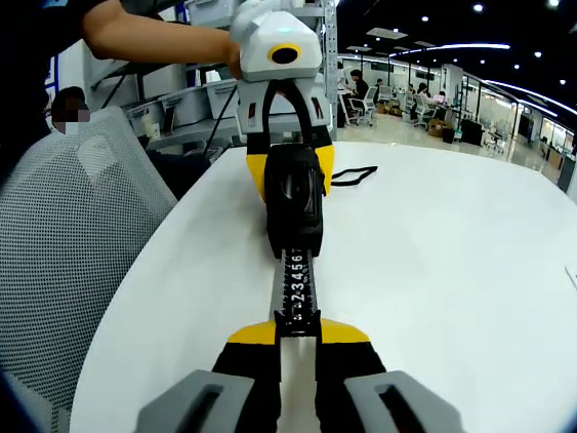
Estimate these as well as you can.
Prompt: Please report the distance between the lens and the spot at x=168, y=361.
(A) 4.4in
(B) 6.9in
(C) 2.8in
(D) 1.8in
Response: A

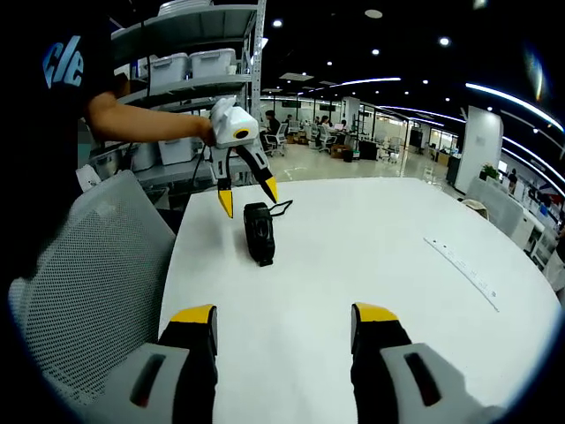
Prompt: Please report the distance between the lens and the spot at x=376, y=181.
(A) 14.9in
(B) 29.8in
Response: B

